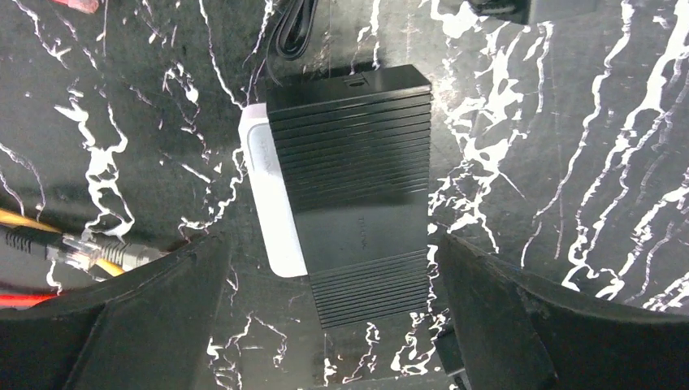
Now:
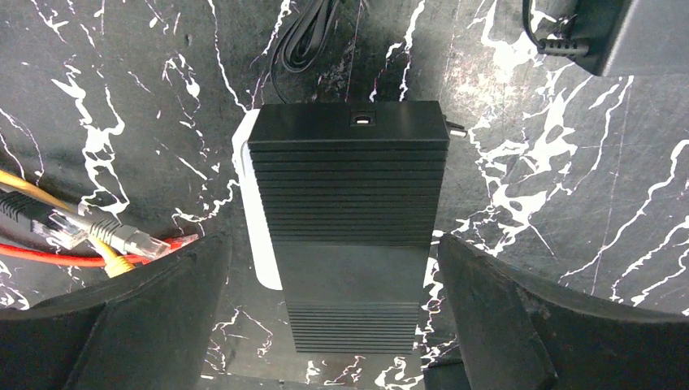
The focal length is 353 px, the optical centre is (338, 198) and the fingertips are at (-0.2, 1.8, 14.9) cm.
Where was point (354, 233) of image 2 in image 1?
[365, 187]
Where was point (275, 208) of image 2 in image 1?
[293, 174]
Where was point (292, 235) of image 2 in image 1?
[310, 199]
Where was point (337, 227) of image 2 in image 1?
[349, 184]
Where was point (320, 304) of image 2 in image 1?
[340, 270]
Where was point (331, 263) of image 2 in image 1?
[347, 223]
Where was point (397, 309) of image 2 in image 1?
[408, 259]
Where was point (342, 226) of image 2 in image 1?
[354, 181]
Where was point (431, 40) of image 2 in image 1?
[392, 21]
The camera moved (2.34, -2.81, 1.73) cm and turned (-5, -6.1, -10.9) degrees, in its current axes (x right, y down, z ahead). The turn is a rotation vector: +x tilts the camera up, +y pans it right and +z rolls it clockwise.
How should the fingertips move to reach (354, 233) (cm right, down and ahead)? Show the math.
Same point in image 1: (365, 187)
Lens distortion: small
Without the rotation = (365, 187) rotated by (5, 6.1, 10.9) degrees = (408, 165)
Disparity in y = 165 − 233 = -68 px
Pixels from centre = 165 − 198 = -33 px
Depth = (focal length × move down − pixels from centre × move ahead) ÷ disparity = (353 × (-2.81) − (-33) × 1.73) ÷ (-68) = (-991.93 − (-57.09)) ÷ (-68) = -934.84 ÷ (-68) = 13.7 cm
Right of the camera = (x − centre x) × depth ÷ focal length = (354 − 338) × 13.7 ÷ 353 = 0.6 cm
Down from the camera = (y − centre y) × depth ÷ focal length = (233 − 198) × 13.7 ÷ 353 = 1.4 cm
From the fingertips = (right, down, depth) − fingertips = (0.6, 1.4, 13.7) − (-0.2, 1.8, 14.9) = (0.8, -0.4, -1.2) cm
Between the fingers? maybe
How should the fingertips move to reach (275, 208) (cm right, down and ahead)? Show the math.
Same point in image 1: (293, 174)
Lens distortion: small
Without the rotation = (293, 174) rotated by (5, 6.1, 10.9) degrees = (339, 139)
Disparity in y = 139 − 208 = -69 px
Pixels from centre = 139 − 198 = -59 px
Depth = (focal length × move down − pixels from centre × move ahead) ÷ disparity = (353 × (-2.81) − (-59) × 1.73) ÷ (-69) = (-991.93 − (-102.07)) ÷ (-69) = -889.86 ÷ (-69) = 12.9 cm
Right of the camera = (x − centre x) × depth ÷ focal length = (275 − 338) × 12.9 ÷ 353 = -2.3 cm
Down from the camera = (y − centre y) × depth ÷ focal length = (208 − 198) × 12.9 ÷ 353 = 0.4 cm
From the fingertips = (right, down, depth) − fingertips = (-2.3, 0.4, 12.9) − (-0.2, 1.8, 14.9) = (-2.1, -1.4, -2.0) cm
Between the fingers? no
